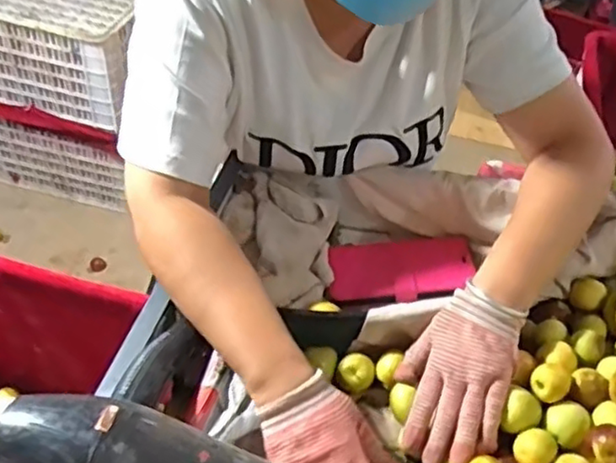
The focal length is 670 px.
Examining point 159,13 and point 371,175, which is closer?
point 159,13

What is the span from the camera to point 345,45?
0.717m

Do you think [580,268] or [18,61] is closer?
[580,268]

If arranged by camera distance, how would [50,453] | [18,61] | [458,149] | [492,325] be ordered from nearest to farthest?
[50,453] → [492,325] → [458,149] → [18,61]

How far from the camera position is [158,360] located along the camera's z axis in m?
0.573

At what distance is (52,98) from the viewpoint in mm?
1739

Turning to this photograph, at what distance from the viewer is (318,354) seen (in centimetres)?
68.0

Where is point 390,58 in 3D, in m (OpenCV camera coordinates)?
(0.090, -0.188, 0.731)

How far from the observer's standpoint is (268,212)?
79.9 cm

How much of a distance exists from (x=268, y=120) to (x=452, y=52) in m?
0.215

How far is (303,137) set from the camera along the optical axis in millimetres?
730

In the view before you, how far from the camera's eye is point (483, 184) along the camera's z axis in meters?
0.758

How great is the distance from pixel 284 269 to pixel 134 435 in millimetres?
294

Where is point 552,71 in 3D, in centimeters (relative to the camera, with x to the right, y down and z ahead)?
(26.6, -17.4, 72.1)

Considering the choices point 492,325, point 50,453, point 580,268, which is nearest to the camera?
point 50,453

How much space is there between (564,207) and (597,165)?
0.241ft

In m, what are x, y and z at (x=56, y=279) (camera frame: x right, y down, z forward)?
(-0.287, 0.055, 0.776)

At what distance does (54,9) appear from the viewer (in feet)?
5.449

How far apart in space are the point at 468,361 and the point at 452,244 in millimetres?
247

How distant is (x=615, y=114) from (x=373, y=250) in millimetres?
600

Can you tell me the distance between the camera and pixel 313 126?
28.70 inches

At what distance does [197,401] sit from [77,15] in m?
1.337

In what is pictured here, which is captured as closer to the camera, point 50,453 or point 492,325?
point 50,453
